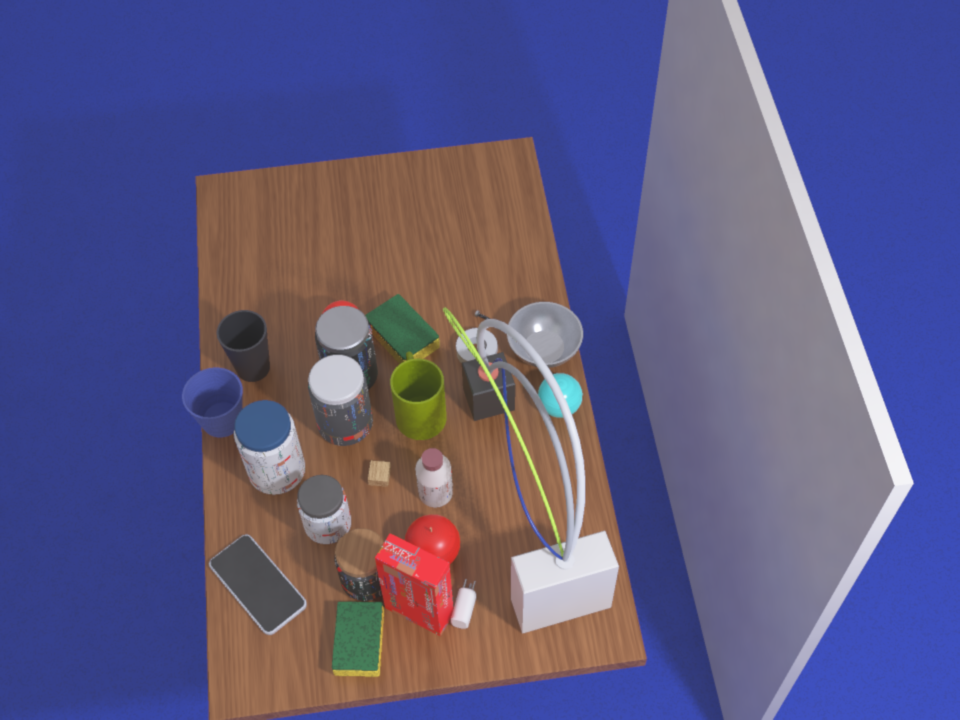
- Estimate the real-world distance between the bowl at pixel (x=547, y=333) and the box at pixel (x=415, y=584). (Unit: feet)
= 1.8
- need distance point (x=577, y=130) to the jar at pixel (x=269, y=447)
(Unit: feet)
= 5.2
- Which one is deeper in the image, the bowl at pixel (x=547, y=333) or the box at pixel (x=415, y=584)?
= bowl
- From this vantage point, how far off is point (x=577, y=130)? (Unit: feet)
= 10.1
